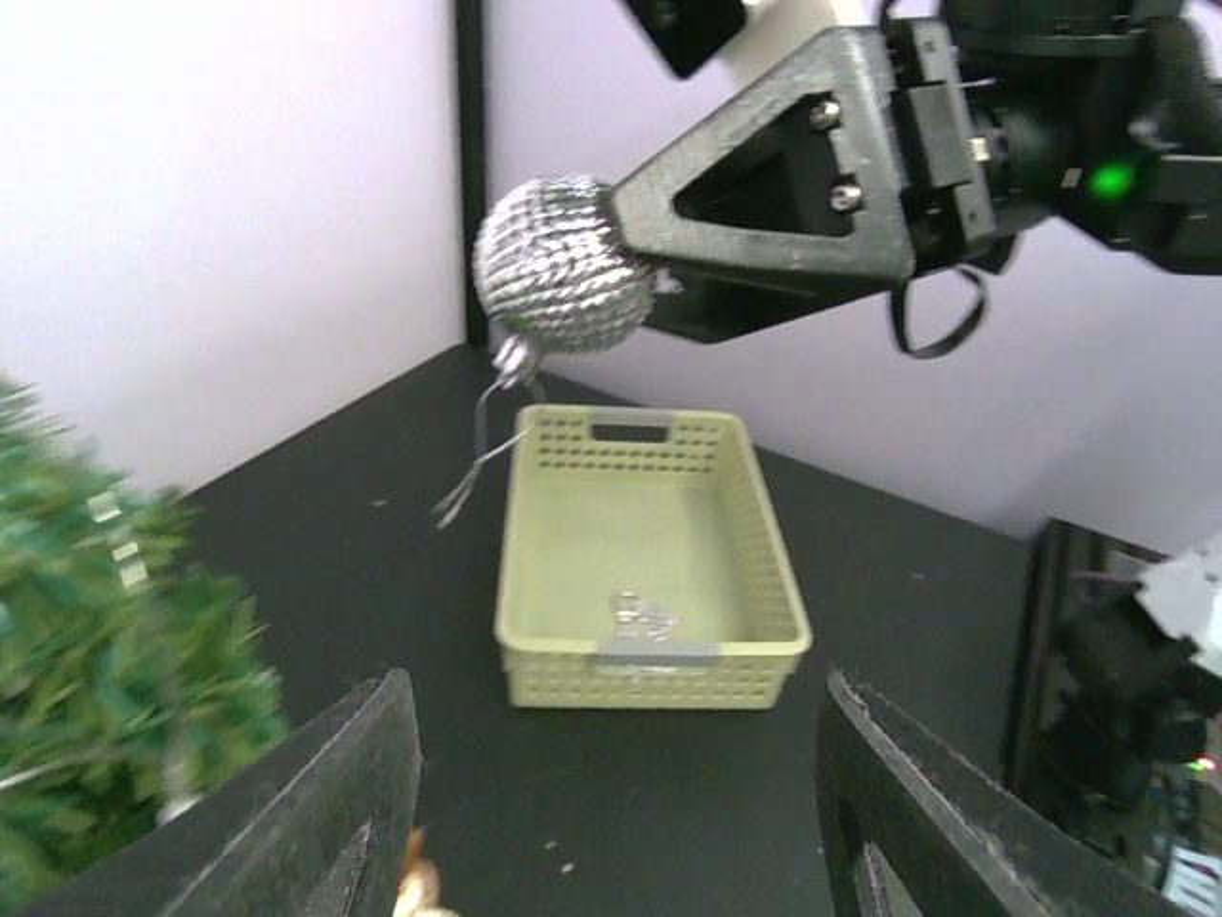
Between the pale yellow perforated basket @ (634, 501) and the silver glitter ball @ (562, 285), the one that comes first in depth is the silver glitter ball.
